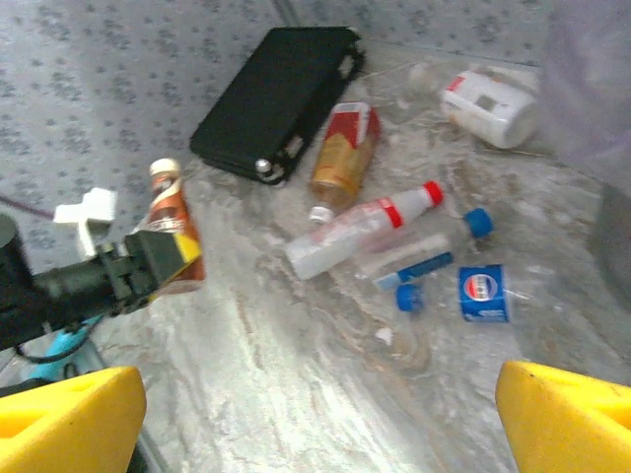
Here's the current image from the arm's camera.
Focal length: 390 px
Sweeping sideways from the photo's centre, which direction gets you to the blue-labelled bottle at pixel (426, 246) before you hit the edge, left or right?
right
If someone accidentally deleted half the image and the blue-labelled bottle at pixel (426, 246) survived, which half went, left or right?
left
